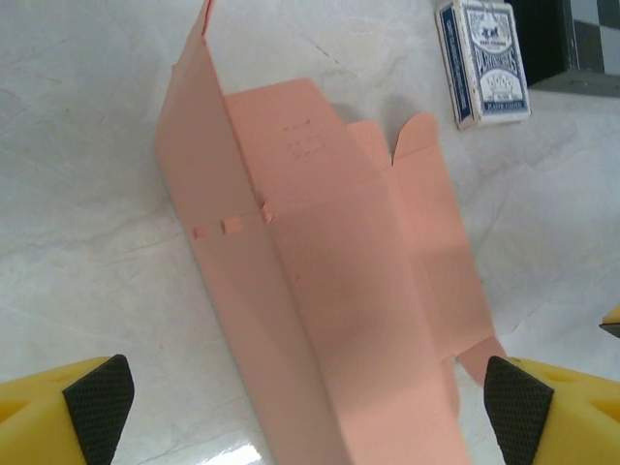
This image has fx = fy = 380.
- the card pack seen at (x=484, y=64) vertical alignment error from the gripper's centerline, hand camera: up by 6.3 cm
- the paper box seen at (x=329, y=291) vertical alignment error from the gripper's centerline, hand camera: up by 1.2 cm
- the card pack seen at (x=484, y=64) left or right of hand: right
- the card pack seen at (x=484, y=64) camera depth: 27.4 cm
